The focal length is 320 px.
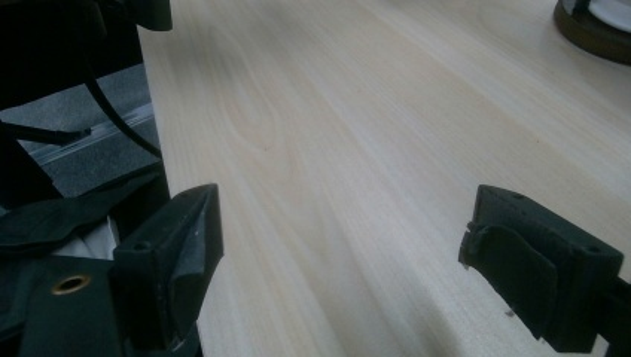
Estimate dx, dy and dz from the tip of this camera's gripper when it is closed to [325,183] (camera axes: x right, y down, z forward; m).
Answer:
(-0.003, -0.004, 0.059)

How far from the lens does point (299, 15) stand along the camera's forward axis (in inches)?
11.16

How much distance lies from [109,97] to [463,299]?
1.499 m

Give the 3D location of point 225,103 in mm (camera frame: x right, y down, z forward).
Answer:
(-62, -52, 225)

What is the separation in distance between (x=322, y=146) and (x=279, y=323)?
0.097 m

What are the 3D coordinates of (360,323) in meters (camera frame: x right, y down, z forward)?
(0.018, 0.058, 0.128)

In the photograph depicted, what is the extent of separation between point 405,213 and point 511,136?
7.5cm

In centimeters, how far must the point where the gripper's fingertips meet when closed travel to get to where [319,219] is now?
4.9

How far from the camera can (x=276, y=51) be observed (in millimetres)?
255

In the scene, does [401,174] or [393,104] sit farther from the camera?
[393,104]

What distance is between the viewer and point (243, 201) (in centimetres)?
17.2

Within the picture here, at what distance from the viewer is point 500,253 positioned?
8.2 centimetres

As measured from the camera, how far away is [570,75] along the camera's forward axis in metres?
0.191

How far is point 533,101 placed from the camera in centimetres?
18.4

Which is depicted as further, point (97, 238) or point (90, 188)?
point (90, 188)

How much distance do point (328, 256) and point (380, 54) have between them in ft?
0.514

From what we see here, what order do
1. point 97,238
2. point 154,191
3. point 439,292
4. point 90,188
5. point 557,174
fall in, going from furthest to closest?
point 90,188, point 154,191, point 97,238, point 557,174, point 439,292

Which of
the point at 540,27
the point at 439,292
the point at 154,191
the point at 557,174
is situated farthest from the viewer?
the point at 154,191

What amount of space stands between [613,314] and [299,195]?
127 millimetres

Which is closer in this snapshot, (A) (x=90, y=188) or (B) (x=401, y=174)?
(B) (x=401, y=174)

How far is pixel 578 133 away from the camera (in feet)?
0.544

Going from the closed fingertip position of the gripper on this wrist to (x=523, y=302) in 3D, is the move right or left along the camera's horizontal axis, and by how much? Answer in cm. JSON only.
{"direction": "right", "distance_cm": 4.0}

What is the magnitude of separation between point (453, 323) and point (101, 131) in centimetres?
139.2

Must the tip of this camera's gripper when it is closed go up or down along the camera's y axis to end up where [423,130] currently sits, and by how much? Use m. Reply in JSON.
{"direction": "up", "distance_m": 0.034}

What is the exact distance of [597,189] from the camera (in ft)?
0.478

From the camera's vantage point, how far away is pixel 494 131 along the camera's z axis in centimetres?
17.5

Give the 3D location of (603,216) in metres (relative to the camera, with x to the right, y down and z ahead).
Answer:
(0.124, 0.016, 0.138)
